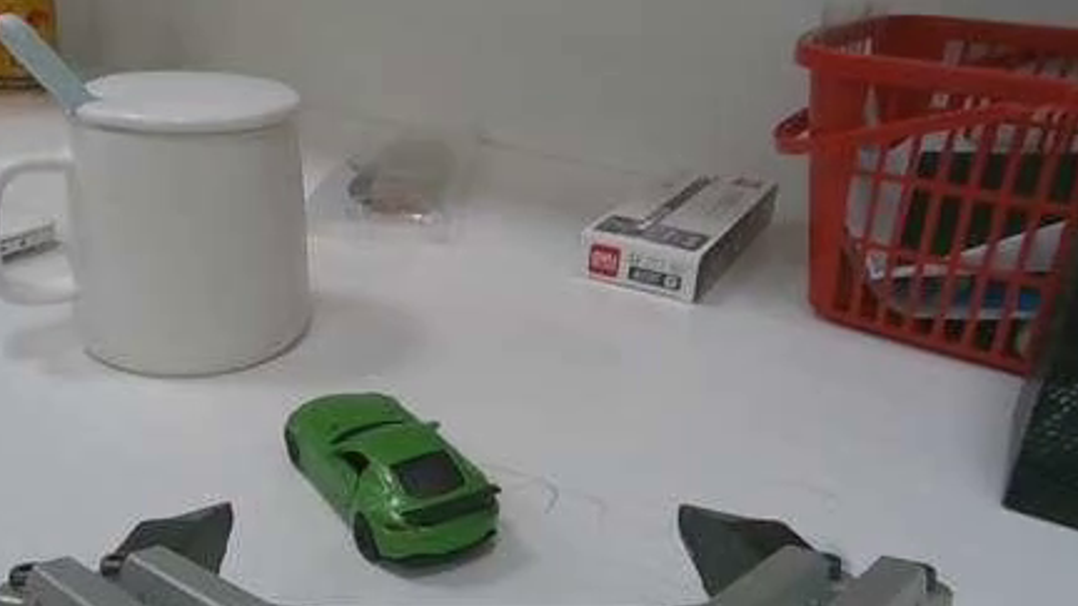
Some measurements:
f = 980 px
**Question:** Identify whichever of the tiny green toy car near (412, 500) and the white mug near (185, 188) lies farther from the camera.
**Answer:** the white mug

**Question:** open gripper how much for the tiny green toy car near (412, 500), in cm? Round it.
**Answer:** 3 cm

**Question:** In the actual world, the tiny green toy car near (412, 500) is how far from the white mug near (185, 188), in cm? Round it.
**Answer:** 14 cm

